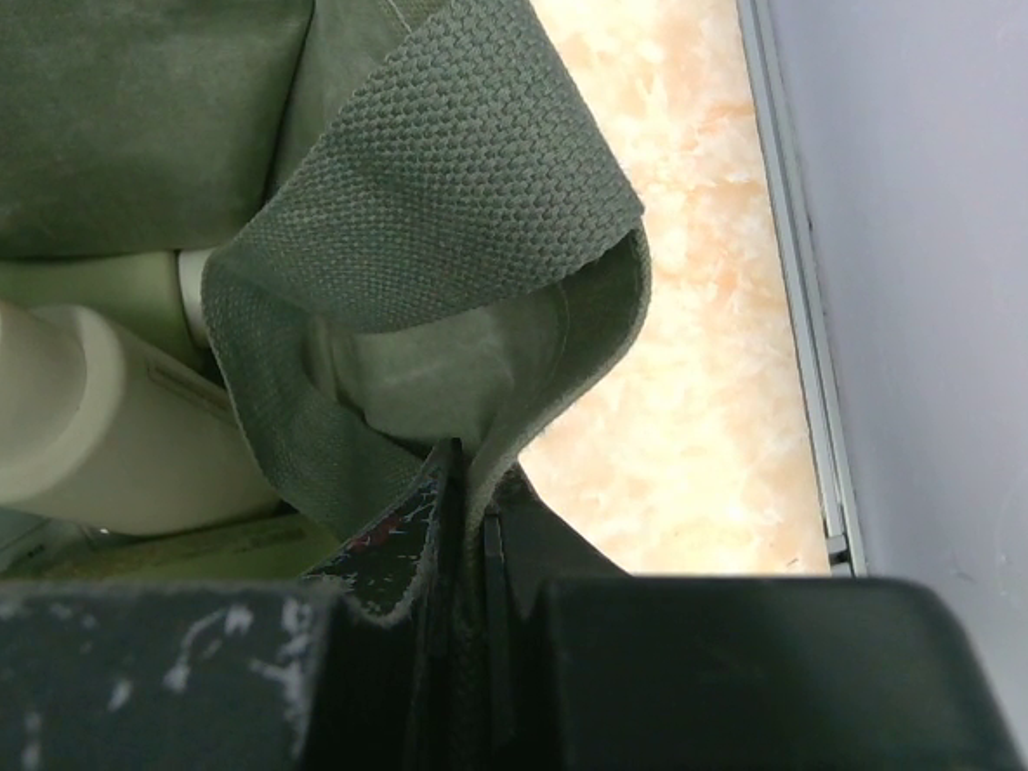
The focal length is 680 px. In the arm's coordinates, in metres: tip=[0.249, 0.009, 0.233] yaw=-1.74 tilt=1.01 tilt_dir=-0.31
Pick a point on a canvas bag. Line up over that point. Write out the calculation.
Canvas bag: at (422, 270)
Going straight down, the gripper lands at: (392, 447)
Gap right in the picture ≈ -0.016 m, after correcting for the viewing angle (in raw pixels, the point is right of the landing spot)
Gap up in the picture ≈ 0.032 m
Picture right, in the arm's axes = (cos(yaw), sin(yaw)) = (cos(-1.74), sin(-1.74)) = (-0.168, -0.986)
Picture up, in the arm's axes = (-sin(yaw), cos(yaw)) = (0.986, -0.168)
Move = gap right · picture right + gap up · picture up = -0.016 · (-0.168, -0.986) + 0.032 · (0.986, -0.168) = (0.034, 0.010) m
Target = tip + move = (0.249, 0.009) + (0.034, 0.010) = (0.283, 0.019) m
Length of the move = √(0.034² + 0.010²) = 0.035 m
Lined up before the move (within 0.02 m)? 0.035 ≥ 0.02, so no
